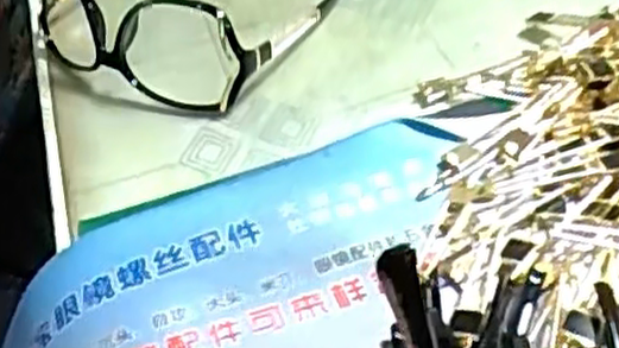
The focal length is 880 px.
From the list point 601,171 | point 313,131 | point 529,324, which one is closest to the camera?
point 529,324

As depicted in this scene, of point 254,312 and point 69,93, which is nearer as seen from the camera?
point 254,312

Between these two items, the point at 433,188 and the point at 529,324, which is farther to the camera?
the point at 433,188

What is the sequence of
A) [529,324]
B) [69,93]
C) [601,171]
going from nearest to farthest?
[529,324], [601,171], [69,93]

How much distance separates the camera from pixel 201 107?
417 millimetres

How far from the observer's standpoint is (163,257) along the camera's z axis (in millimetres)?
351

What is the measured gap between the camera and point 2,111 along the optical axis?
105.6 centimetres

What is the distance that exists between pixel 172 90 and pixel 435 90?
0.429 feet

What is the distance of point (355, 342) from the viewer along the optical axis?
1.045 ft

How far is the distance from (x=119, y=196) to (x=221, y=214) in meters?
0.061

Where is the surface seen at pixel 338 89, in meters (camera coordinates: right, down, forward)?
(0.013, -0.040, 0.417)

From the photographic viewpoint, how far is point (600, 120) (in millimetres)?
377

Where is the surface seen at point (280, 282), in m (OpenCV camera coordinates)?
(-0.011, 0.041, 0.340)

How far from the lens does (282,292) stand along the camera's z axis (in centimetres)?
33.7

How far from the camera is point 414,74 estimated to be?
416mm

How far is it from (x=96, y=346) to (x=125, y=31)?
0.163 m

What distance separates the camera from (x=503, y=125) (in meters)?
0.383

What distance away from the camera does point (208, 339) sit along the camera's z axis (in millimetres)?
323

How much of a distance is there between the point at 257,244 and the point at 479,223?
0.086 metres

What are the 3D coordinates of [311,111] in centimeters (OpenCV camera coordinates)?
(0.1, -2.9, 41.2)

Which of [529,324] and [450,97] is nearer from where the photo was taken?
[529,324]

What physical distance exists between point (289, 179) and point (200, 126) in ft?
0.208

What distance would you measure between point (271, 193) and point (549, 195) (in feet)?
0.359
